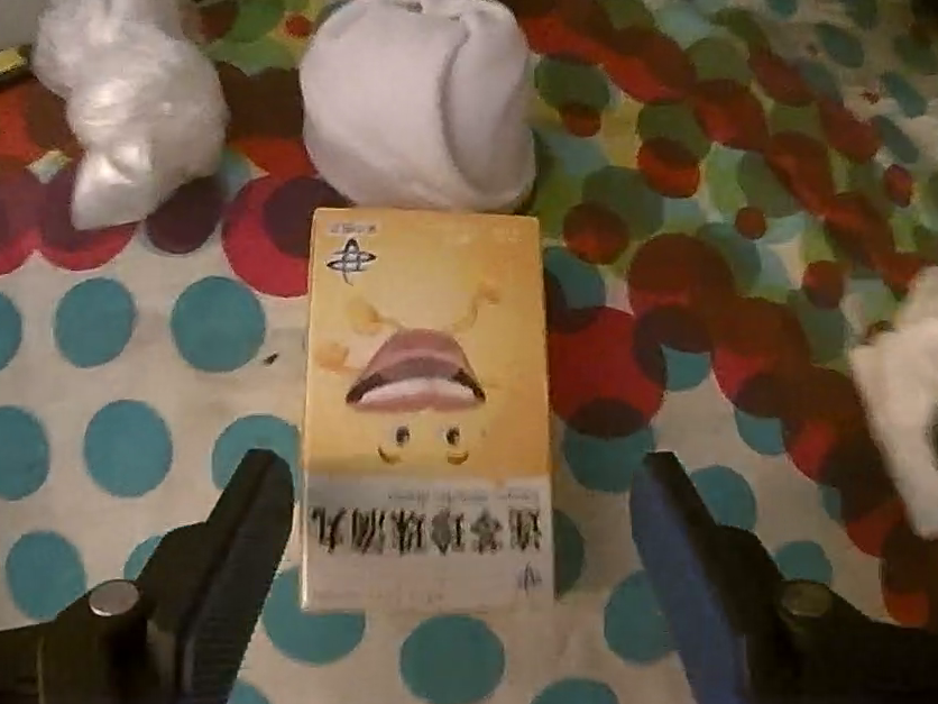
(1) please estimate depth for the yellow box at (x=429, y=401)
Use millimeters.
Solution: It's roughly 134 mm from the lens.
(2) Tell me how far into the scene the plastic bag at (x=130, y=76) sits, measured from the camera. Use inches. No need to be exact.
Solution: It's 6 in away.
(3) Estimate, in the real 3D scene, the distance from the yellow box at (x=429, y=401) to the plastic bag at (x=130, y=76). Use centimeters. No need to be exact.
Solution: 10 cm or so.
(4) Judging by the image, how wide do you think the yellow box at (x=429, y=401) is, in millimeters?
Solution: About 49 mm.
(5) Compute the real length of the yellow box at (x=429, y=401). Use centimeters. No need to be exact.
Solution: My estimate is 8 cm.
